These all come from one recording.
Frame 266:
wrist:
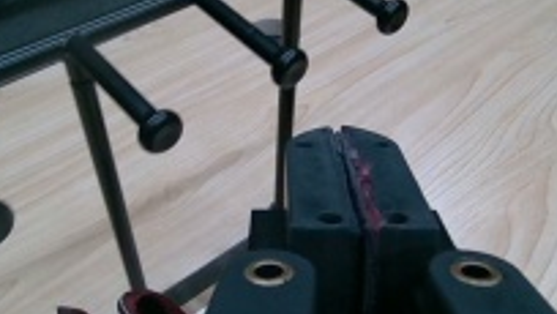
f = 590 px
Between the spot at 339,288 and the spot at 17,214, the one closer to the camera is the spot at 339,288.
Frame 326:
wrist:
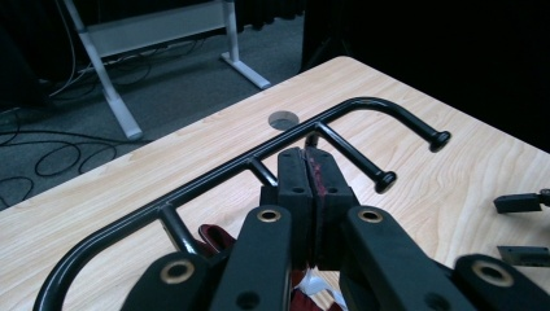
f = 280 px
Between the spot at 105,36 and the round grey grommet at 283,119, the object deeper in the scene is the spot at 105,36.
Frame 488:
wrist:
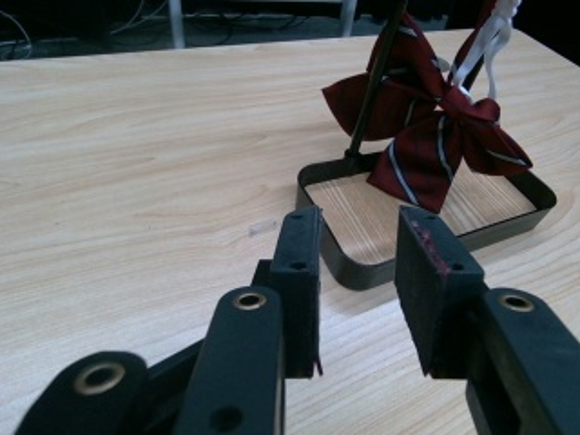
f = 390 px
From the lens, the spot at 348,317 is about 0.248 meters away.
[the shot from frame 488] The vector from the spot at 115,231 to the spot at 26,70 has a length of 0.229 meters.
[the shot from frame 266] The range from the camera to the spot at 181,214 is 0.371 meters.
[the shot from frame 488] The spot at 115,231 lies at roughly 0.276 meters from the camera.
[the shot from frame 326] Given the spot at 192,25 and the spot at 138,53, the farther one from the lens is the spot at 138,53.
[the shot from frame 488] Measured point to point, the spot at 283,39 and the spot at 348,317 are 1.876 meters apart.
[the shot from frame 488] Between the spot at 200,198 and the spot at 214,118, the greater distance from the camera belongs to the spot at 214,118.
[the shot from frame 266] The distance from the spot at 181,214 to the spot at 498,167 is 0.212 meters.
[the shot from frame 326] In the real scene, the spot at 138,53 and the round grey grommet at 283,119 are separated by 1.719 meters, point to point.
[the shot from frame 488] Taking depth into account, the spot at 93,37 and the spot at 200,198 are 1.390 meters apart.
